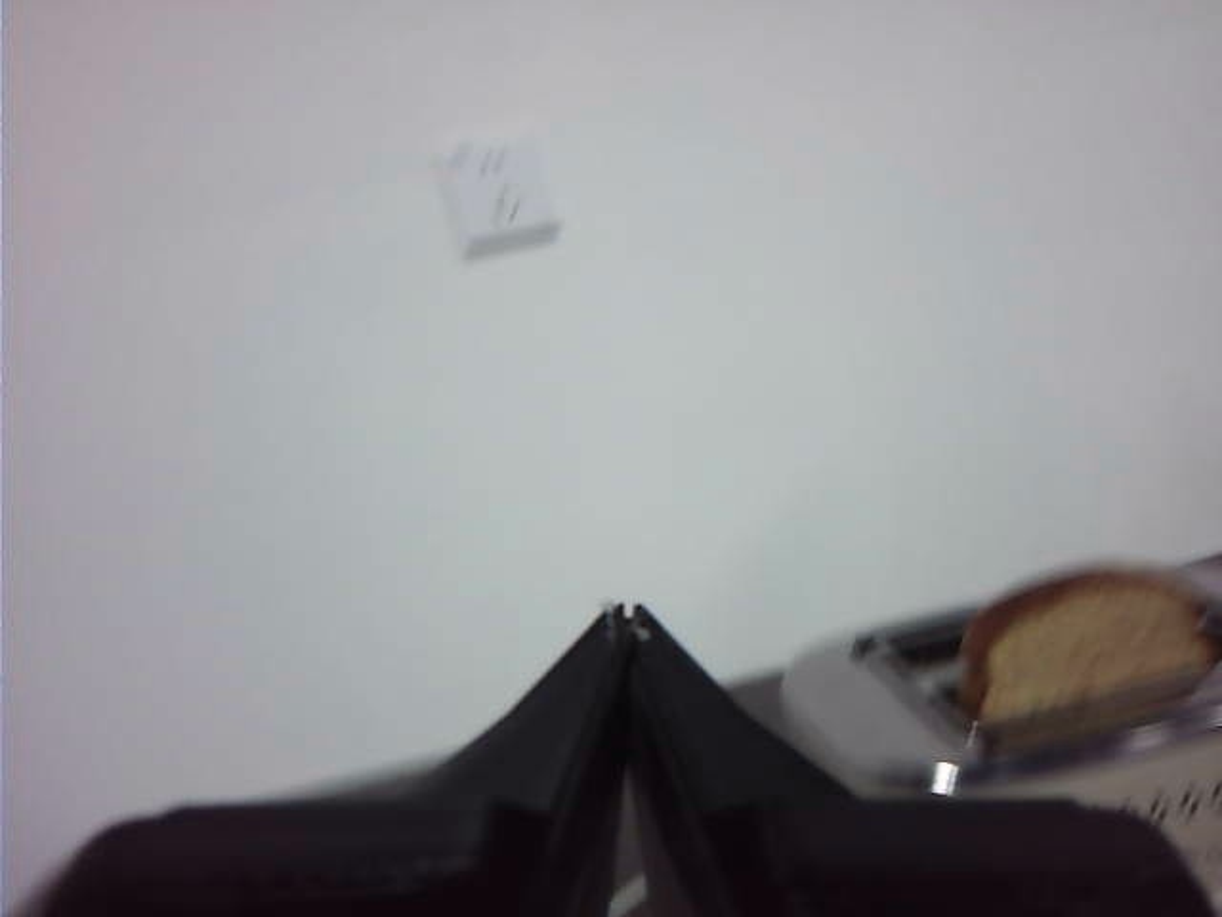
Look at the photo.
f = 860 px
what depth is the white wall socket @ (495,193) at 74.0 cm
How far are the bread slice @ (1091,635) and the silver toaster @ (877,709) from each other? 9.4 cm
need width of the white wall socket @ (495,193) 8.1 cm
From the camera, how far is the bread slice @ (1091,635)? 35.3 cm
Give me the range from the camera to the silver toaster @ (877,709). 39.2 cm
